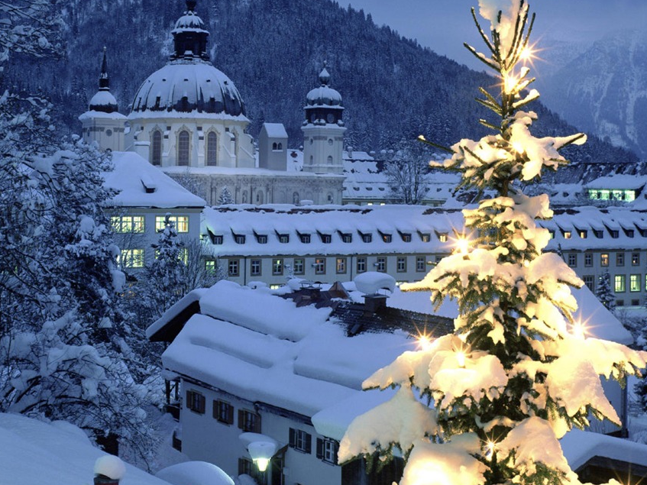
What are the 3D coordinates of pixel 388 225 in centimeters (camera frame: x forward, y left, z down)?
(7582, -507, -131)

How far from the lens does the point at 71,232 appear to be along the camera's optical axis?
3569 cm

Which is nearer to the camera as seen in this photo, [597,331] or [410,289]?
[410,289]

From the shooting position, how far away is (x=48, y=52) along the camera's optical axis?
18.5 metres

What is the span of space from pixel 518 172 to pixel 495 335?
1187 millimetres

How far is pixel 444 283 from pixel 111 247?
3006 centimetres

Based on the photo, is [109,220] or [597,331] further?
[109,220]

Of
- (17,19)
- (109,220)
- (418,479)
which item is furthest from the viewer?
(109,220)

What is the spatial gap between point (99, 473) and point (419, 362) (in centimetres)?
672

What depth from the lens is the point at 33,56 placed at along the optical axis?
60.2ft

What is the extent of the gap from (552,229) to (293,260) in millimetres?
20678

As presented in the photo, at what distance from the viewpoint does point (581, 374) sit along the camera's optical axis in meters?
6.38

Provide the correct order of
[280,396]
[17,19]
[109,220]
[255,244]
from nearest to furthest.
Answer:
[17,19]
[280,396]
[109,220]
[255,244]

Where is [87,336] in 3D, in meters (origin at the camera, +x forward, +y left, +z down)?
(31.02, 7.42, 2.96)

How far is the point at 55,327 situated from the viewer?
76.3ft

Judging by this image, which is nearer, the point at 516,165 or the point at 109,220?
the point at 516,165

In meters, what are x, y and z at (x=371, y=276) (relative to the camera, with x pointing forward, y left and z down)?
(31.21, -1.55, 1.10)

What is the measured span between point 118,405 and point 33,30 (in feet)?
32.2

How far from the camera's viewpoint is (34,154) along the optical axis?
63.5 ft

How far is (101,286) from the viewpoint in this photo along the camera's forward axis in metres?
36.5

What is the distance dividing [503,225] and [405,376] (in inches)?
50.4

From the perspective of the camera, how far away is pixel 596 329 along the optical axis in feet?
100

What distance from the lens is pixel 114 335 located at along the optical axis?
3555 cm
